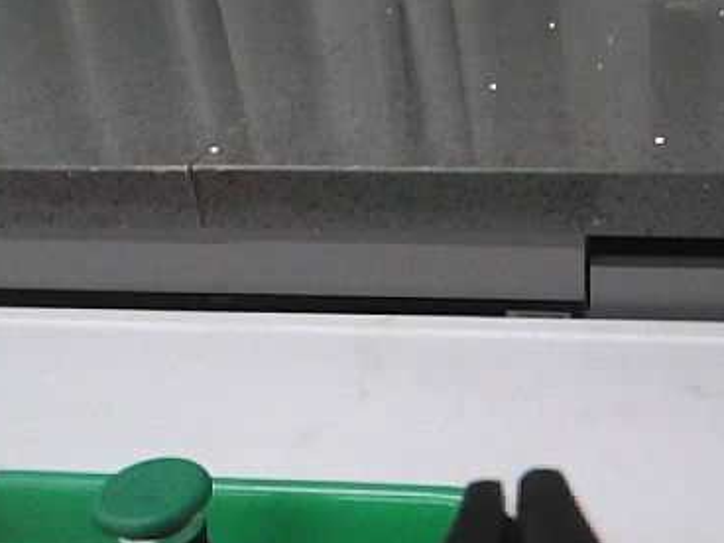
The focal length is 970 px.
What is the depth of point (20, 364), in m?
0.56
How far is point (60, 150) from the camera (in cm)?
58.8
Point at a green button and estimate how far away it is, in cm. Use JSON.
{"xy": [150, 498], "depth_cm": 32.1}
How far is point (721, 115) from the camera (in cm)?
59.4
